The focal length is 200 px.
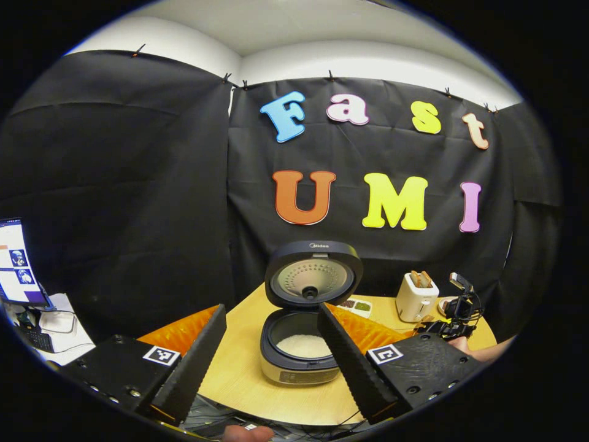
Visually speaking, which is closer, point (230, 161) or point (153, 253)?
point (153, 253)

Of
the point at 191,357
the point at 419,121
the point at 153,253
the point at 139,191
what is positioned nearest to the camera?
the point at 191,357

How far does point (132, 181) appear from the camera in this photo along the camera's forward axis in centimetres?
55.0

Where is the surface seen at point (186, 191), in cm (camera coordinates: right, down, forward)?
(-49.5, -15.5, 79.4)

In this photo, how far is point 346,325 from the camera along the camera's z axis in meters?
0.106

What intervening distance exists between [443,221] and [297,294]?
85.4 centimetres

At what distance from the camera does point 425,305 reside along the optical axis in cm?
52.0

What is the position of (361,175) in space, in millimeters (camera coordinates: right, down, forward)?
(334, -251, 905)

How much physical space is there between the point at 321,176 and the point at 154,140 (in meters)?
0.801

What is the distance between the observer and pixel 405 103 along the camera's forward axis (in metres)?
0.770

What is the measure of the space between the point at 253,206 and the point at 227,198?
6.32 inches

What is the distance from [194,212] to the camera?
33.46 inches

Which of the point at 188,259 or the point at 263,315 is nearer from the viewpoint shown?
the point at 263,315

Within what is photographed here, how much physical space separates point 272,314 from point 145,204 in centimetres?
67.0

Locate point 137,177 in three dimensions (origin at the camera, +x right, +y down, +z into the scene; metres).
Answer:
(-0.608, -0.198, 0.565)

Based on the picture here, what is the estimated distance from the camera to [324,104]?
88.5 centimetres

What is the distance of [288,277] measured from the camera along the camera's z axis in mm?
431

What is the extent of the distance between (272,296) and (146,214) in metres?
0.627

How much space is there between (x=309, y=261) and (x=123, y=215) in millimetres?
705

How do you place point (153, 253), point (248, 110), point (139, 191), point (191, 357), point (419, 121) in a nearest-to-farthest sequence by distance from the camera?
1. point (191, 357)
2. point (139, 191)
3. point (153, 253)
4. point (419, 121)
5. point (248, 110)

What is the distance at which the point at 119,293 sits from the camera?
512mm

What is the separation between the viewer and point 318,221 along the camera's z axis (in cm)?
97.0

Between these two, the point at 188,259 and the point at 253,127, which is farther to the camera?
the point at 253,127
